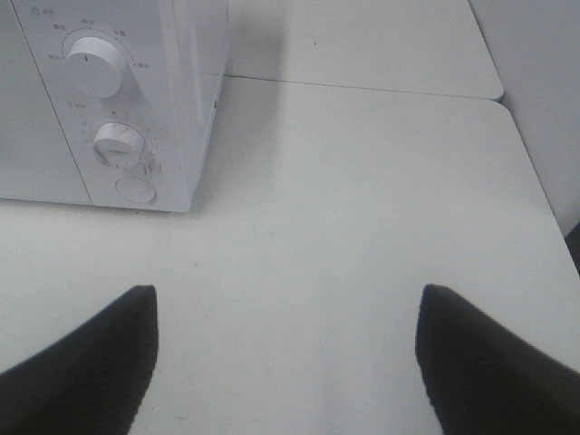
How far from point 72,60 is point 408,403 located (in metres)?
0.35

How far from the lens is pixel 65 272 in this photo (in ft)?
1.35

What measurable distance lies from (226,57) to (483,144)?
34.9 cm

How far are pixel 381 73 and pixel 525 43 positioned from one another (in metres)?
0.18

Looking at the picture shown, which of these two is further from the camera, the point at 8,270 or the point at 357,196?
the point at 357,196

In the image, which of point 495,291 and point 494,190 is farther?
point 494,190

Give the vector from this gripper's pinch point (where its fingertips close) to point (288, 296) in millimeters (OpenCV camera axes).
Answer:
(-1, 57, 292)

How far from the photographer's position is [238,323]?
39.2 centimetres

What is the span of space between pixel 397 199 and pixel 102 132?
30.3 centimetres

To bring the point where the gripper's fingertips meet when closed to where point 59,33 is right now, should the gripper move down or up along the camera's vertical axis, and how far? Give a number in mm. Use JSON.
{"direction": "up", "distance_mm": 140}

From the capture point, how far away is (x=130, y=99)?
0.34 m

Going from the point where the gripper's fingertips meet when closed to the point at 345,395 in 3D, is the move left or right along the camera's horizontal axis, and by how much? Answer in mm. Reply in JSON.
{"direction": "right", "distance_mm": 45}

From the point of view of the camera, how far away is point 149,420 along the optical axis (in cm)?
34.1

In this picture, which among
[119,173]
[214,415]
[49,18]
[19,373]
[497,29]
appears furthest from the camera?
[497,29]

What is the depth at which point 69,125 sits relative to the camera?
36.1 centimetres

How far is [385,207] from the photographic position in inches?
19.21

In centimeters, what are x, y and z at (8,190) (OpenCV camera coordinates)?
(-26.3, -0.8, 42.9)

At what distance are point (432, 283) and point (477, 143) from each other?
221mm

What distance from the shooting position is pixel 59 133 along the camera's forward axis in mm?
368

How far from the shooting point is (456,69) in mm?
659

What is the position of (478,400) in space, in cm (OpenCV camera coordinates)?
(3.7, 3.9, 9.0)

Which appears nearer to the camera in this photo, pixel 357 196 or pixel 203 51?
pixel 203 51

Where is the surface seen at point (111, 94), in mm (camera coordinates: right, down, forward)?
(-123, -73, 315)

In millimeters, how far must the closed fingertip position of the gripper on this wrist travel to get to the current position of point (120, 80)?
247

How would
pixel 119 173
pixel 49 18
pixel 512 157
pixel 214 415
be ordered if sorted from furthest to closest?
pixel 512 157
pixel 119 173
pixel 214 415
pixel 49 18

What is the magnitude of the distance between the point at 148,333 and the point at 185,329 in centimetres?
29.3

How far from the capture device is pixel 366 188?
503mm
